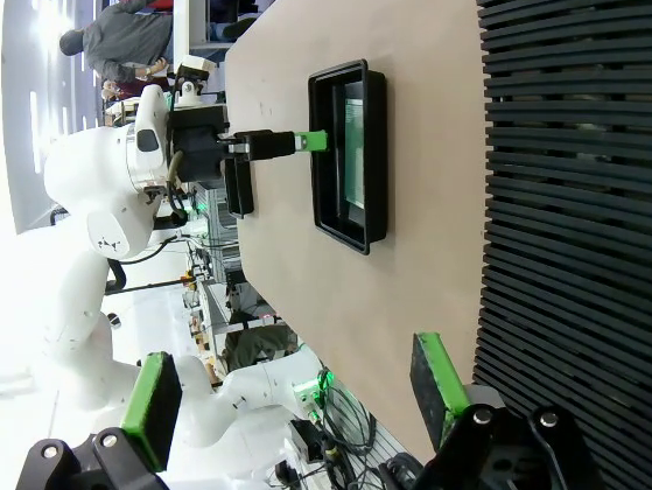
Given 30 cm, is point (131, 158) nearer the camera than that?
No.

Find how much deeper the long black ribbed rack at (582, 186) is than point (74, 474) in this image.
12.6 cm.

Is point (630, 427) more distant from the camera than 30 cm?
No.

How far are the long black ribbed rack at (582, 186) and point (0, 312) from each other?
448.9 cm.

Guess how far point (56, 111) is from the lens.
459.3 cm.

